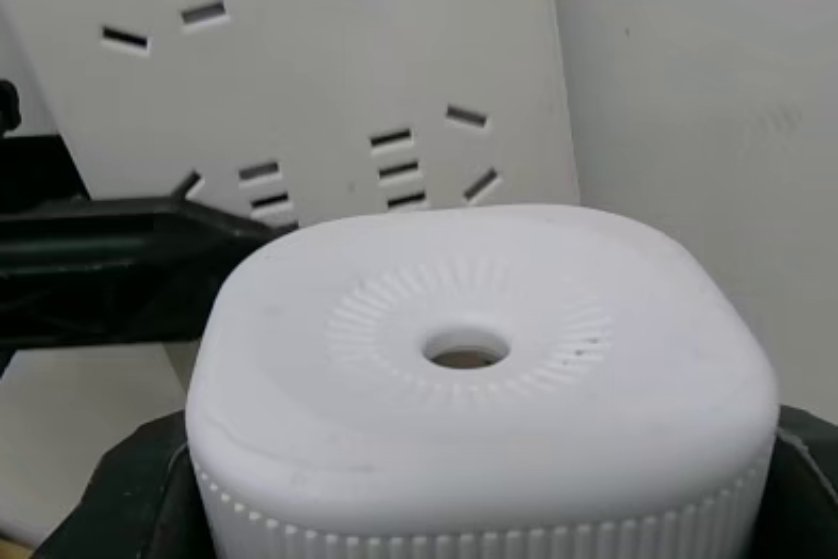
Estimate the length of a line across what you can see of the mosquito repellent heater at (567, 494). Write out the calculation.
True size: about 5.0 cm
Edge pixels: (210, 522), (765, 480)
Apparent size = sqrt((765 - 210)^2 + (522 - 480)^2) = 557 px
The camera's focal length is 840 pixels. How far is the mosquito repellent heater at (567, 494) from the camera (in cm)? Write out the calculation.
Distance from the camera = focal length * true size / apparent size = 840 * 5.0 / 557 = 7.5 cm
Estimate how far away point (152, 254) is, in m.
0.136
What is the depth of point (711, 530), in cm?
7.2
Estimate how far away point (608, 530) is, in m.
0.068
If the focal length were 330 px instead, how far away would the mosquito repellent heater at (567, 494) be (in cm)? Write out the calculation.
Distance from the camera = focal length * true size / apparent size = 330 * 5.0 / 557 = 3.0 cm
